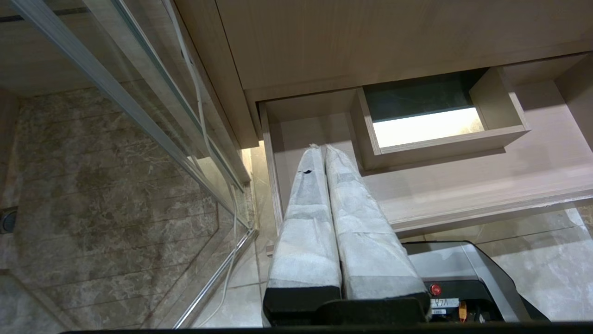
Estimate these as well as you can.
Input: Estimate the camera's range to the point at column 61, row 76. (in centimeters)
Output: 116.2 centimeters
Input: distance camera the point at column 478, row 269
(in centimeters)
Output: 74.1 centimeters
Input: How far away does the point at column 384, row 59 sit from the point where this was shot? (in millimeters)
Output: 628 millimeters
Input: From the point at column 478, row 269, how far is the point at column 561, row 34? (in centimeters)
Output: 57.3 centimeters
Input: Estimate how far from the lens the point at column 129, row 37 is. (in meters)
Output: 0.346 meters
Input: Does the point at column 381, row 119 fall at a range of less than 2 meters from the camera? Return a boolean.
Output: true
